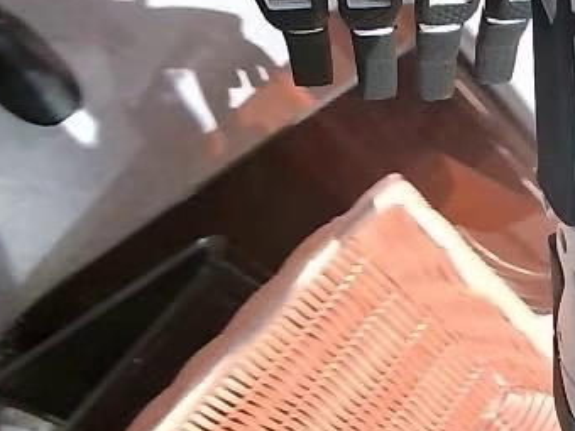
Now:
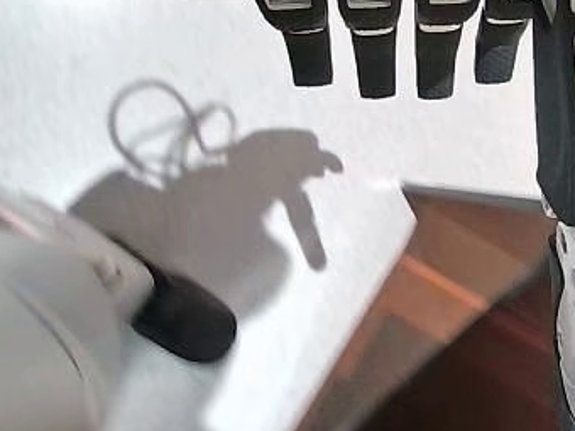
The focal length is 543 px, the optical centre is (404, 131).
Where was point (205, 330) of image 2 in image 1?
[23, 84]
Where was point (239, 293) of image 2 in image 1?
[74, 61]
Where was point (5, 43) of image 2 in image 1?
out of view
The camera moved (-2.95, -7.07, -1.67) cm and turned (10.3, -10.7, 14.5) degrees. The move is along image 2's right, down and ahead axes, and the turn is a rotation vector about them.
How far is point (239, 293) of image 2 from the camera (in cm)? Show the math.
Match in image 1: (74, 61)
Lens distortion: small
Corrected for the turn = (74, 61) rotated by (-10.3, 10.7, -14.5) degrees = (203, 226)
Disparity in y = 226 - 293 = -67 px
Pixels from centre = 226 - 131 = 95 px
Depth = (focal length × move down - pixels from centre × move ahead) / disparity = (543 × (-7.07) - 95 × (-1.67)) / (-67) = (-3839.01 - (-158.65)) / (-67) = -3680.36 / (-67) = 54.9 cm
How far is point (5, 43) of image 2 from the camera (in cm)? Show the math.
Match in image 1: out of view, so can't triangulate
Estimated depth ≈ 52.8 cm
